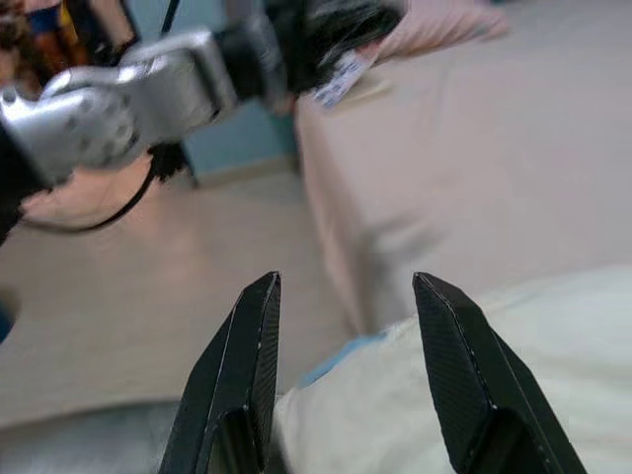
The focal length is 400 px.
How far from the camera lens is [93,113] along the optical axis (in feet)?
0.653

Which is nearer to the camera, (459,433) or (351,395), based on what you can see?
(459,433)

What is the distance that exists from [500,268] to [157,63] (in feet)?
1.181

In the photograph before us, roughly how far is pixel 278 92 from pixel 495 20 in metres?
0.989

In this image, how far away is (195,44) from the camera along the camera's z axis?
23.2 centimetres

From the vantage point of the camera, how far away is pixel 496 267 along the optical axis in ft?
1.361

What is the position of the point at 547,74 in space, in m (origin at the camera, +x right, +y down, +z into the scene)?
(0.481, -0.325, 0.827)

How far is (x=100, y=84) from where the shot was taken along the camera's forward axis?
20.6cm

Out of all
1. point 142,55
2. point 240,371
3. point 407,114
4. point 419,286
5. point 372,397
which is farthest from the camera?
point 407,114

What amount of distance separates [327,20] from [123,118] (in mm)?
131

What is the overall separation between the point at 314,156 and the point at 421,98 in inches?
10.15

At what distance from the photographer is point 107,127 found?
0.204 metres

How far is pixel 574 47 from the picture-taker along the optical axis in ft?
2.989

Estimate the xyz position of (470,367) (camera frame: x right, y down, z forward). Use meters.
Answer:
(0.029, 0.025, 0.074)

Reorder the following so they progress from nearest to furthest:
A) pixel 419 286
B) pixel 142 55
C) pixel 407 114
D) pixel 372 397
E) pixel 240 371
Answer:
1. pixel 240 371
2. pixel 419 286
3. pixel 142 55
4. pixel 372 397
5. pixel 407 114

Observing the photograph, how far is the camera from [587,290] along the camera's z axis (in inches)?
10.84

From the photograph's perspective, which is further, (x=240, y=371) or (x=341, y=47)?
(x=341, y=47)

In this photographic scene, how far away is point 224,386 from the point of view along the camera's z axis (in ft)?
0.229

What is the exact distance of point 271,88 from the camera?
251mm

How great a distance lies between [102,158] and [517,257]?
1.275 feet

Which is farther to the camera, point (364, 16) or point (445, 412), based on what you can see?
point (364, 16)

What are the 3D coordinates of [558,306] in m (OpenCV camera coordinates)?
(0.164, 0.050, 0.270)

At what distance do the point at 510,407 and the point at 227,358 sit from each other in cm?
4.9
